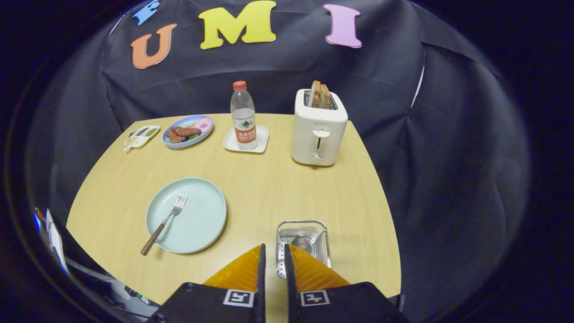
Input: What's the depth of the pale green plate at pixel (x=202, y=228) in this frame? Report lengths in inches. Leave out the unit.
Output: 11.5
Input: Need depth of the white toaster at pixel (x=319, y=130) from the camera. Report lengths in inches. Leave out the unit.
Output: 14.3
Input: From this vantage point, how far off is the small white dish at pixel (x=141, y=137)? Report lengths in inches. Leave out the unit.
Output: 20.7
Input: depth from camera for the spot at (x=345, y=239)
Report lengths in inches. Leave out the unit.
Output: 11.3
Input: Estimate depth: the fork at pixel (x=165, y=223). Report lengths in inches. Leave out the unit.
Output: 10.8
